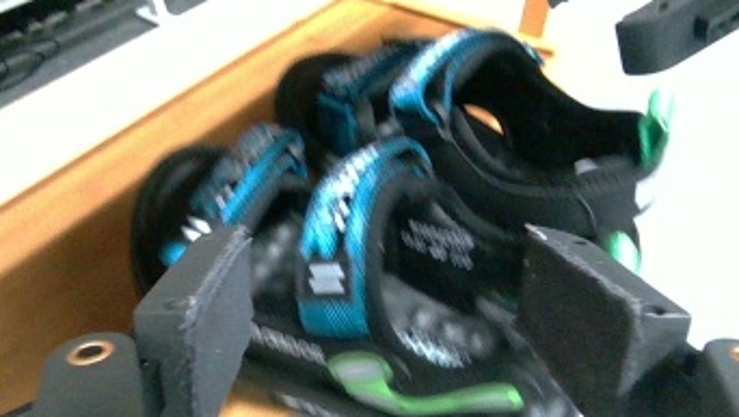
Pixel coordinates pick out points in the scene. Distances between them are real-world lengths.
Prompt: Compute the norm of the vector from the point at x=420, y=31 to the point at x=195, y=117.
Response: approx 18.5 cm

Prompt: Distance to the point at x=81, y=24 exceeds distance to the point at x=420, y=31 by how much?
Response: 170.5 cm.

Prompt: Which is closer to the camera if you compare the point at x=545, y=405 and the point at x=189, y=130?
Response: Closer: the point at x=545, y=405

